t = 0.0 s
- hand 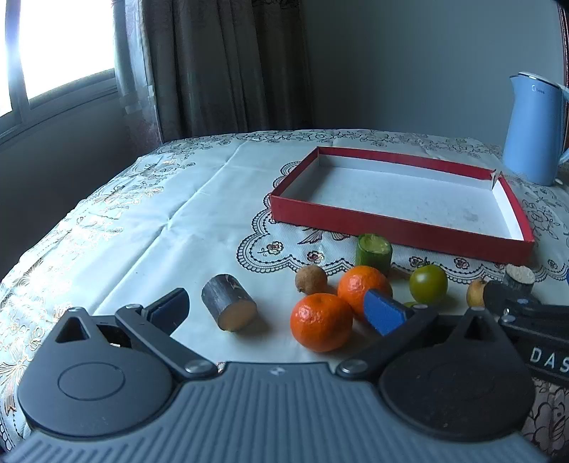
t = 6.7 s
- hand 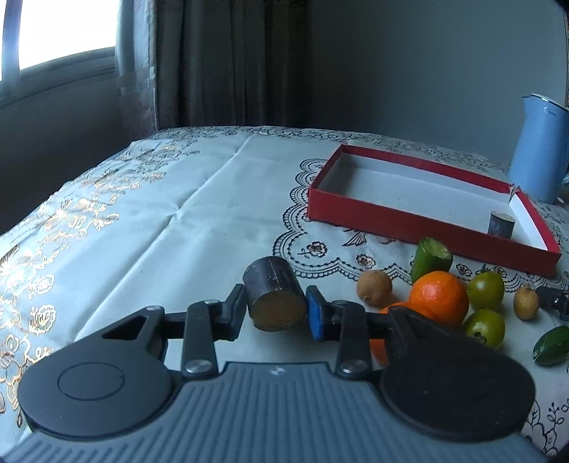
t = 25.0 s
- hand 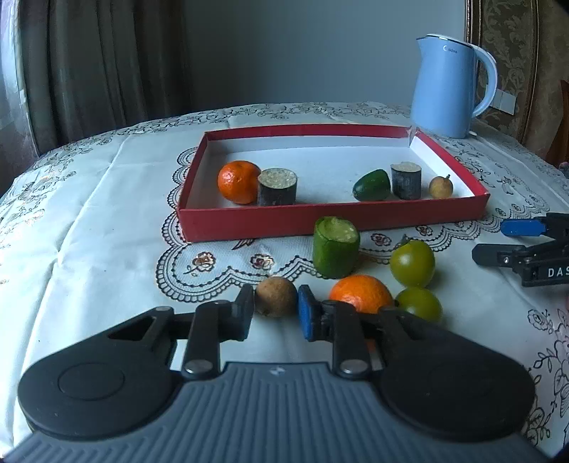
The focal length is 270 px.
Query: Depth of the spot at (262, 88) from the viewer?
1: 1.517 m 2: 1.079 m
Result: 2
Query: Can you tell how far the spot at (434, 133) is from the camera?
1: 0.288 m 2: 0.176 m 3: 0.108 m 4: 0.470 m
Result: 4
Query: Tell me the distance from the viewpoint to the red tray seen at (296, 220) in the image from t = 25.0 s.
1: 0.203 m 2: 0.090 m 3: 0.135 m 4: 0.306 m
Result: 1
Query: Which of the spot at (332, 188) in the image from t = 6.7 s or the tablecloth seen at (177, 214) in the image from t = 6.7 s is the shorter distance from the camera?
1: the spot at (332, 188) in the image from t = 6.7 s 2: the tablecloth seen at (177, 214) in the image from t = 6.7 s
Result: 2
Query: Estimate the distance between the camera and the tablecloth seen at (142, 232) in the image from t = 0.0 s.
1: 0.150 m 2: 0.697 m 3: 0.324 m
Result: 3
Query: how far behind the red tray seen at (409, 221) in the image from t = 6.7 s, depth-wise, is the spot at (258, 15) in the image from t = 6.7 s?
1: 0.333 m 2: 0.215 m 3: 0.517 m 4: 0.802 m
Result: 3
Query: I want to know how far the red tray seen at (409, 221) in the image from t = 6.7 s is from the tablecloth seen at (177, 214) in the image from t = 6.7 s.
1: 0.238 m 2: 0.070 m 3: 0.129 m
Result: 1
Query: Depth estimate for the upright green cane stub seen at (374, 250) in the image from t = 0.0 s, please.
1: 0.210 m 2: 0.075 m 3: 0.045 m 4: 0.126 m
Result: 1
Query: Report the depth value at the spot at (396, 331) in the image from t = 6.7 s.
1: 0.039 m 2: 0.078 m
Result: 2
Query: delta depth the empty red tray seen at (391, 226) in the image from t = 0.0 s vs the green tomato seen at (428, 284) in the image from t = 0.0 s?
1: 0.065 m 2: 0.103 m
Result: 1
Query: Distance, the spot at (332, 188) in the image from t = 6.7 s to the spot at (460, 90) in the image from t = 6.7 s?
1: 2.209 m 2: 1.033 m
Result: 2
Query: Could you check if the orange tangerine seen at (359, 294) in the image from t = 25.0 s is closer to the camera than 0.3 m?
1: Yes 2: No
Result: 1
